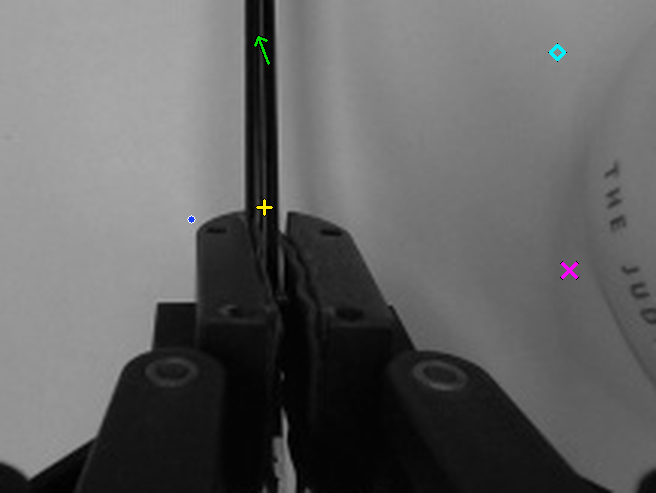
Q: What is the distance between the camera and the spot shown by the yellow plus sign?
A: Roughly 10.0 centimetres
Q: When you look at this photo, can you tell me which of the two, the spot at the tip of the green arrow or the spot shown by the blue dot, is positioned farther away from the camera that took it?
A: The spot shown by the blue dot
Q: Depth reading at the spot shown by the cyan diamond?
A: Roughly 14.8 centimetres
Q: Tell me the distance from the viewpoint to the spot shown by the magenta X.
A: Roughly 13.8 centimetres
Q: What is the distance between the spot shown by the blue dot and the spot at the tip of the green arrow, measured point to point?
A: Roughly 4.0 centimetres
